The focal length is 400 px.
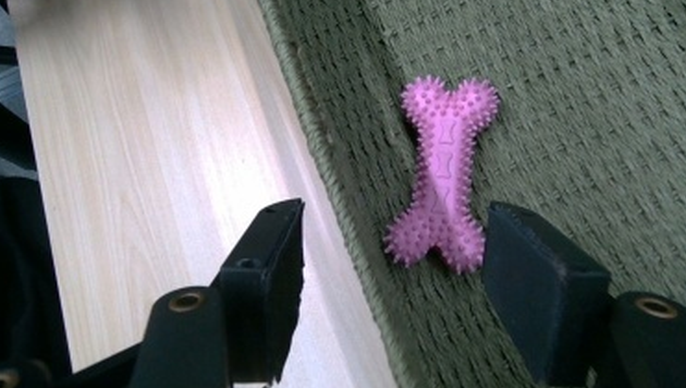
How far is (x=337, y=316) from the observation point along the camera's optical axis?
25.5 centimetres

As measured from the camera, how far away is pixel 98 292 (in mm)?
300

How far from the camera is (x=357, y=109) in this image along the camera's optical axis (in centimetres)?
28.0

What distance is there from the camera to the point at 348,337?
0.823ft

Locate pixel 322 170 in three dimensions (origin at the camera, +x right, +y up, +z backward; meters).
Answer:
(-0.007, 0.009, -0.150)

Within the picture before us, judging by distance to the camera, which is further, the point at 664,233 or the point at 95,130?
the point at 95,130

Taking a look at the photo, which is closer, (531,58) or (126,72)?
(531,58)

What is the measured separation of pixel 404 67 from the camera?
0.918 feet

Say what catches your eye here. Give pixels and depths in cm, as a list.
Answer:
- matt woven basket (612,89): 24.5 cm
- nubby rubbery pink bone toy (442,174): 22.8 cm

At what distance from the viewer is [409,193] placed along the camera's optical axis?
0.849 feet

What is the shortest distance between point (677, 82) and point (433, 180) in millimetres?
162

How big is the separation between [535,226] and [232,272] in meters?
0.062

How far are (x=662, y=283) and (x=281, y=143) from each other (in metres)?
0.249

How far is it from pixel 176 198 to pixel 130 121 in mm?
84

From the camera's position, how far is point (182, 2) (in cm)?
34.8

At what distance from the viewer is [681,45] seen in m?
0.240

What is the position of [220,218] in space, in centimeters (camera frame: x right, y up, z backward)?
(-8.7, -1.8, -29.1)
